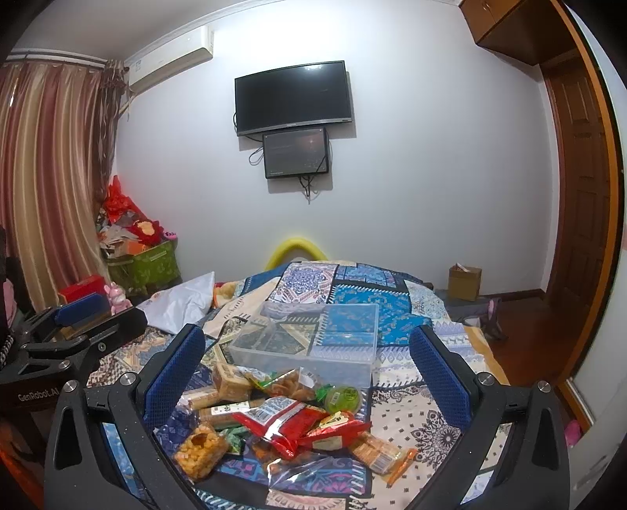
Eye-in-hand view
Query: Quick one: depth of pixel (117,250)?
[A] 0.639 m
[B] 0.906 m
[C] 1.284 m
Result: C
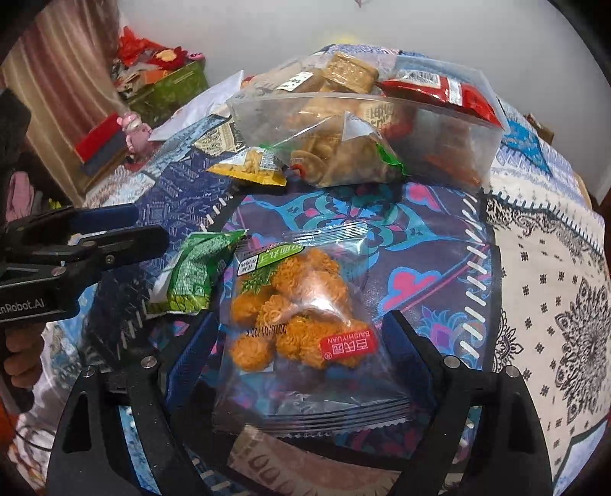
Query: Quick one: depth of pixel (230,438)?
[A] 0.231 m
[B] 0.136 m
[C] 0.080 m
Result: C
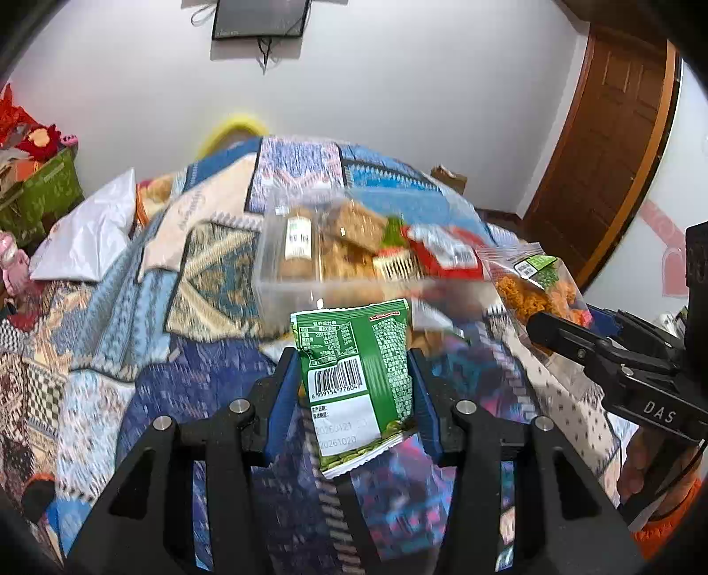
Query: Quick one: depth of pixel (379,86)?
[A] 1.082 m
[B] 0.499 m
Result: A
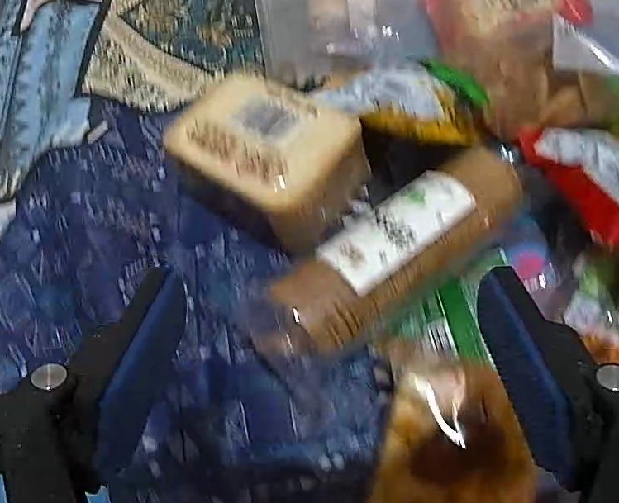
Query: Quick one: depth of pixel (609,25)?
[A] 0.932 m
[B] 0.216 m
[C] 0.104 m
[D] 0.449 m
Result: B
